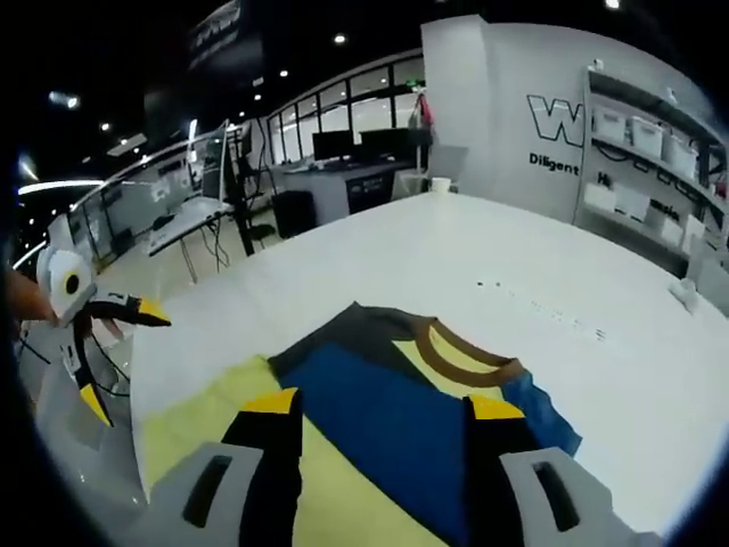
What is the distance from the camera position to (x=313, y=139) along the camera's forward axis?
227.6 cm

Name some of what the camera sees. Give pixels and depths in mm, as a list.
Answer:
- garment (422,388): 230 mm
- shirt (215,416): 198 mm

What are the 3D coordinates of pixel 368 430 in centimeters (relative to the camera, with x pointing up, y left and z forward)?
(-13.4, 0.9, 19.4)

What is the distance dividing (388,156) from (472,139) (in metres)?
0.972

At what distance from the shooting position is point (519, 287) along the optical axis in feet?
1.205

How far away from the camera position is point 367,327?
0.309 m

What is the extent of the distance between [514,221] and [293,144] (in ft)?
18.845

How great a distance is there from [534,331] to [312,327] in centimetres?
31.3

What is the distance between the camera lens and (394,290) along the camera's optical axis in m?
0.387

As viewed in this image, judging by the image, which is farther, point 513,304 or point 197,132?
point 197,132

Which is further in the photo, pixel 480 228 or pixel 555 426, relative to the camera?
pixel 480 228

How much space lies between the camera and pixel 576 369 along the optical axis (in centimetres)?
21.4

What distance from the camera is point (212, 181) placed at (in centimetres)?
55.0

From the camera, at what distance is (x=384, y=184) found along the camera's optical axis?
7.329 feet

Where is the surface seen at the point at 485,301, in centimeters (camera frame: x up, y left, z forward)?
(-2.5, -16.6, 34.6)

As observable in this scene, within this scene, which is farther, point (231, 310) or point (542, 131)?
point (542, 131)

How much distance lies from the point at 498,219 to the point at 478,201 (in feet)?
0.725

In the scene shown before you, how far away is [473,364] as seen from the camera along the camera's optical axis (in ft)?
0.816
